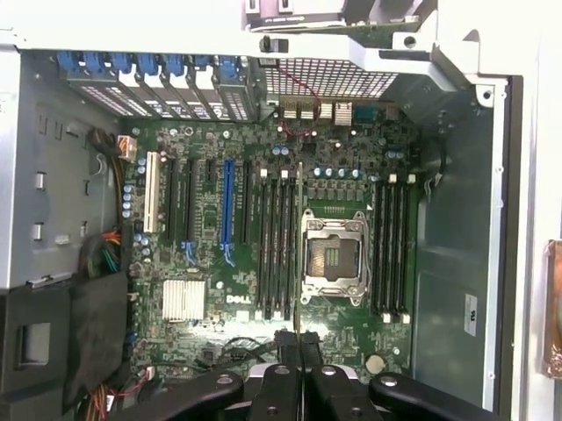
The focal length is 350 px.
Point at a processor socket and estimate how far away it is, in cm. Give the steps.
Location: (336, 269)
Edge pixels: (334, 295), (335, 219)
Apparent size = sqrt((335 - 334)^2 + (295 - 219)^2) = 76 px
Actual size ≈ 8.2 cm
Distance = focal length * actual size / apparent size = 350 * 8.2 / 76 = 37.8 cm
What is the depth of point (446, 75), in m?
0.246
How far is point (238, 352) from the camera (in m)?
0.377
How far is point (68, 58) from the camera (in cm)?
25.6
